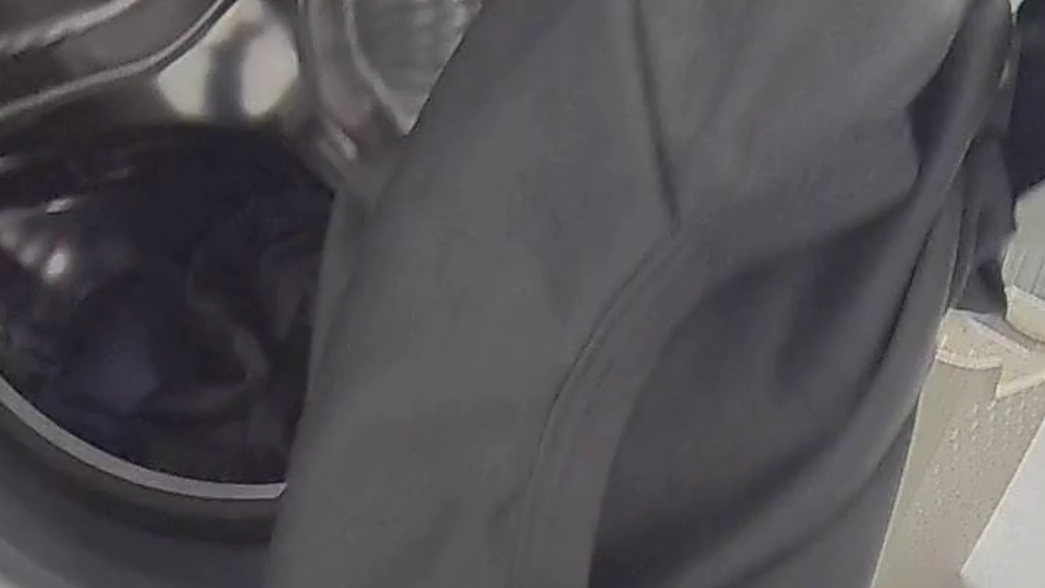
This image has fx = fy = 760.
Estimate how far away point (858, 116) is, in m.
0.122
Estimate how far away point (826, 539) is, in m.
0.135
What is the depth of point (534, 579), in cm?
12.4
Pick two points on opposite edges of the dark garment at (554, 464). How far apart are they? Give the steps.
Actual size ≈ 11.1 cm
Endpoints: (305, 417), (885, 528)
Size in pixels = √((885 − 305)² + (528 − 417)²) = 591 px
